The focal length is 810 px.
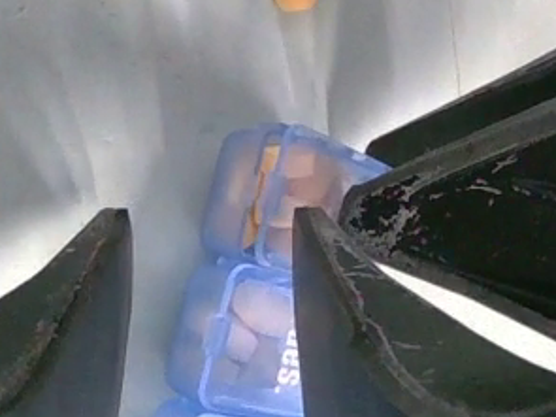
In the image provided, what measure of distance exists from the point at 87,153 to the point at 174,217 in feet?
0.08

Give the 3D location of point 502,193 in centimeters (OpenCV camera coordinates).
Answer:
(4.1, -0.3, 15.2)

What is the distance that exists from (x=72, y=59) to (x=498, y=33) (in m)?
0.14

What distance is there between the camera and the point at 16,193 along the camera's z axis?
148mm

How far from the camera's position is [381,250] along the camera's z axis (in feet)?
0.53

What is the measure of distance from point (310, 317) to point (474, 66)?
13.1cm

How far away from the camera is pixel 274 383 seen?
0.16m

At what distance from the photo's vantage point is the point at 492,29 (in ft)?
0.78

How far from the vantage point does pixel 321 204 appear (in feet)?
0.54

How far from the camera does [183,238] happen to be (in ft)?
0.57

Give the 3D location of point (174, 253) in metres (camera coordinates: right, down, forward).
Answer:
(-0.022, 0.009, 0.172)

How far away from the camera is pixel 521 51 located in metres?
0.25

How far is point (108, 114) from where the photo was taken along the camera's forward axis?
6.25 inches

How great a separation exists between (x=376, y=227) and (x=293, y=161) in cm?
2.1

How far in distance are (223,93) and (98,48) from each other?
0.03m

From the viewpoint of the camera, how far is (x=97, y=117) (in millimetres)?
157

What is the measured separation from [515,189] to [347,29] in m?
0.07

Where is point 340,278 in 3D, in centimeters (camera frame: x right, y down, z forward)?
(0.8, 0.9, 11.1)
